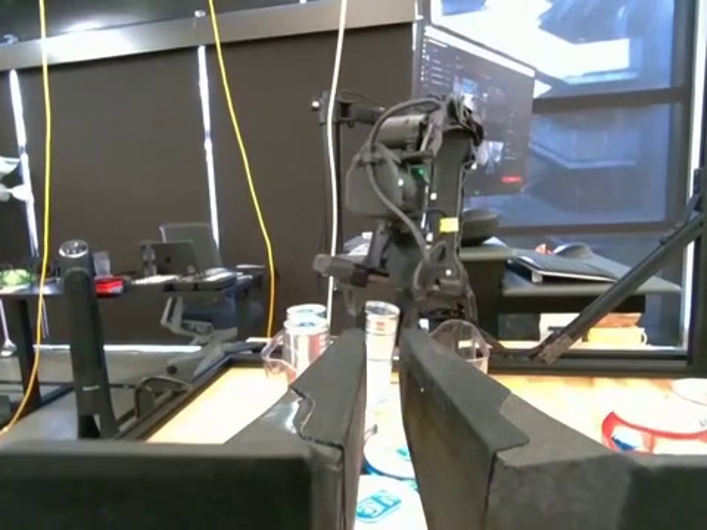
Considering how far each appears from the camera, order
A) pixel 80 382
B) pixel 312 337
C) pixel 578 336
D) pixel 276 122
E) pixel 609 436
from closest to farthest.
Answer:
pixel 609 436 → pixel 312 337 → pixel 578 336 → pixel 80 382 → pixel 276 122

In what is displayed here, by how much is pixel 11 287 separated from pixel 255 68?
1.88 metres

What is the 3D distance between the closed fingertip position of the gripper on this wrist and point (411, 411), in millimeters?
23

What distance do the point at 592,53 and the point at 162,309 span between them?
324.3 centimetres

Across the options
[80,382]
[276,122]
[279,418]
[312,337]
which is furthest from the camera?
[276,122]

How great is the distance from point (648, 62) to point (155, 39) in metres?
3.07

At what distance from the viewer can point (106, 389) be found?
199.9 cm

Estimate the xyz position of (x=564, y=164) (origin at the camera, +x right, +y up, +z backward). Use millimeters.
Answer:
(1320, 633, -3078)

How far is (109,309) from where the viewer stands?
3.33 metres

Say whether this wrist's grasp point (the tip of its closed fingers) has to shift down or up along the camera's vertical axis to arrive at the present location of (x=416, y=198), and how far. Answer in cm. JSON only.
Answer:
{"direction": "up", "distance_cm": 9.3}

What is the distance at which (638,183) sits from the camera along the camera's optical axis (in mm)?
3045

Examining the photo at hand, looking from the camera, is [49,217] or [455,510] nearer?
[455,510]

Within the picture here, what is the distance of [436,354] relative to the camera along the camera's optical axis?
0.295 ft

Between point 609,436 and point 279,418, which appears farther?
point 609,436

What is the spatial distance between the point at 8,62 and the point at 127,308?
189.1 cm

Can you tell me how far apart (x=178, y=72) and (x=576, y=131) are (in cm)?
255.0

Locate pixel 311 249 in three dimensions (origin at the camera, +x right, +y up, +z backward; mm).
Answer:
(-275, 99, -3072)

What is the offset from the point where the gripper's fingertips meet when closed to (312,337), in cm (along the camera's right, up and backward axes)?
(-4.6, -5.5, -38.3)

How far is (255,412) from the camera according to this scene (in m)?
0.62

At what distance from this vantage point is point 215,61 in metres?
3.00

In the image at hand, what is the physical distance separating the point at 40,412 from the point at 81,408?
751 millimetres

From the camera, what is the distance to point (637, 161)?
3032mm

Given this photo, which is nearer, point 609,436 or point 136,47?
point 609,436

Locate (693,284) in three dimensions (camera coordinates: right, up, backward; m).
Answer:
(0.495, -0.029, -0.723)

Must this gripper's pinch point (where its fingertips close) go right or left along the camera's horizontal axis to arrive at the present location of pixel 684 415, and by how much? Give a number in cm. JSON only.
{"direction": "right", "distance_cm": 22.3}

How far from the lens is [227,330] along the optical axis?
2782 mm

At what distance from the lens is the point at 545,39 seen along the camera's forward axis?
9.909 feet
